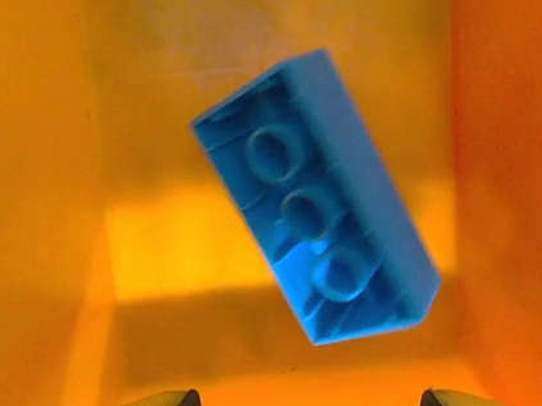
<question>What distance is the spot at <421, 95> from the camera at?</question>
<answer>5.4 inches</answer>
<question>From this vantage point, how far off is the spot at <514, 114>?</question>
<answer>4.2 inches</answer>
<question>So how far is the spot at <538, 380> from the spot at <514, 114>?</question>
<answer>2.3 inches</answer>
<question>Can you tell how far the spot at <408, 14> is from the camera?</question>
<answer>5.3 inches</answer>
<question>depth check: the spot at <521, 151> beyond the spot at <277, 295>? (Y/N)</question>
<answer>N</answer>
<question>Which sits in front relative to the camera, the spot at <190, 269> or the spot at <538, 380>?</question>
<answer>the spot at <538, 380></answer>
